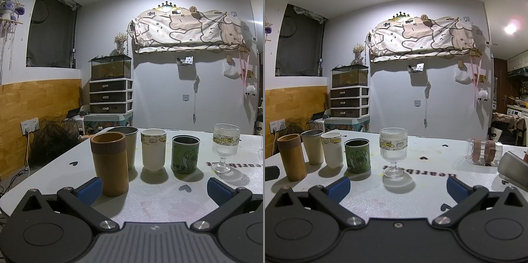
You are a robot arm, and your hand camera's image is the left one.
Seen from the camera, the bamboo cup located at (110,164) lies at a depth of 28.3 cm.
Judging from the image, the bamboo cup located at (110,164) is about 13.4 cm long.
